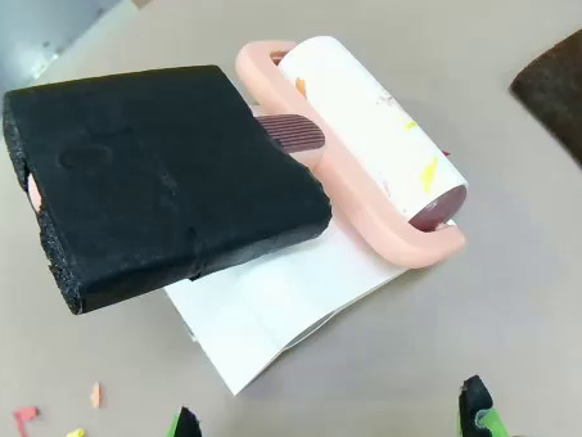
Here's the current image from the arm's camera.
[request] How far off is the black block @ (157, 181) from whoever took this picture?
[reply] ~13.2 cm
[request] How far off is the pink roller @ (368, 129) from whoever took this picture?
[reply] ~19.9 cm
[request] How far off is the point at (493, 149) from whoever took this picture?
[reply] ~24.4 cm
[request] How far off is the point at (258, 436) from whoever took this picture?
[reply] ~22.8 cm
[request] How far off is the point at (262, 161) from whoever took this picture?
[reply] ~15.4 cm
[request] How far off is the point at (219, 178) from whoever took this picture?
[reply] ~14.2 cm
